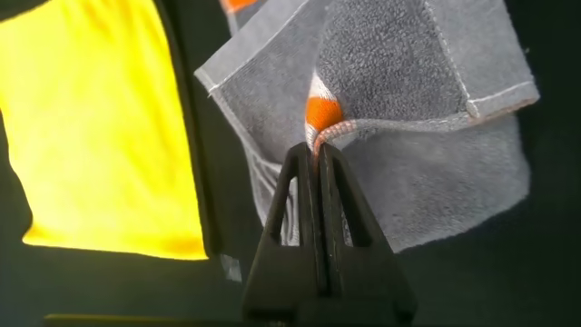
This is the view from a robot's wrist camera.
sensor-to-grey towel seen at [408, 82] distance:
16.5 cm.
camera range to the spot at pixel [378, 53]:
16.5 cm.
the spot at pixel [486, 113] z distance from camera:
15.5 cm.
